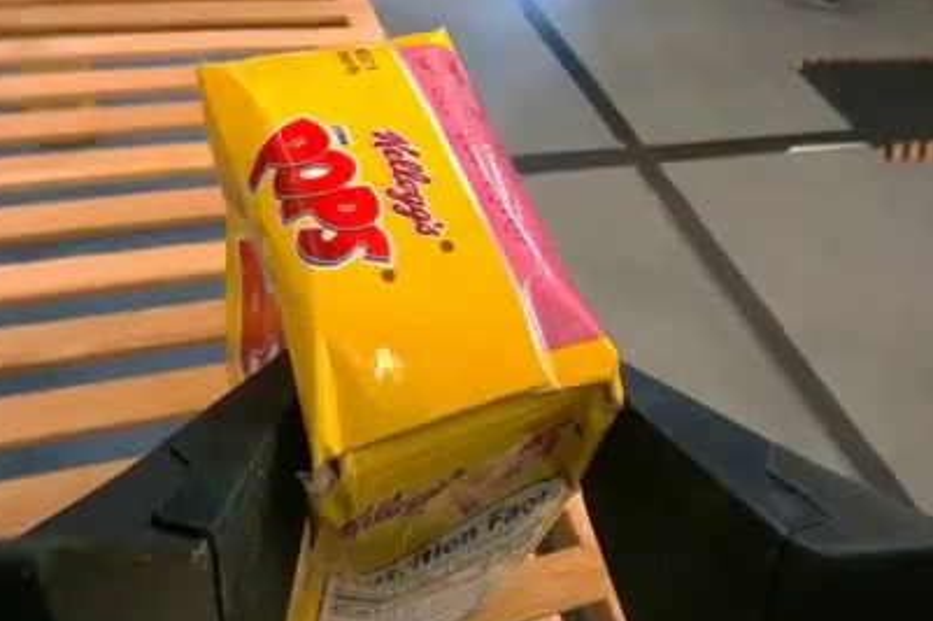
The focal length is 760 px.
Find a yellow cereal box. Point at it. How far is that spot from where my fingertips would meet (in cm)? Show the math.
Where the fingertips would meet: pixel (463, 388), depth ≈ 10.9 cm
Yellow cereal box: pixel (396, 273), depth ≈ 8.8 cm
Ahead = object depth - fingertip depth = 8.8 - 10.9 = -2.1 cm
Right of the fingertips ≈ -1.0 cm
Down from the fingertips ≈ -1.7 cm
Total distance = sqrt(ahead^2 + right^2 + down^2) = sqrt((-2.1)^2 + (-1.0)^2 + (-1.7)^2) = 2.9 cm
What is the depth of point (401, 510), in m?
0.09
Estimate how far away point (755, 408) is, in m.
1.53
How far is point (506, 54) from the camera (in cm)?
234.1
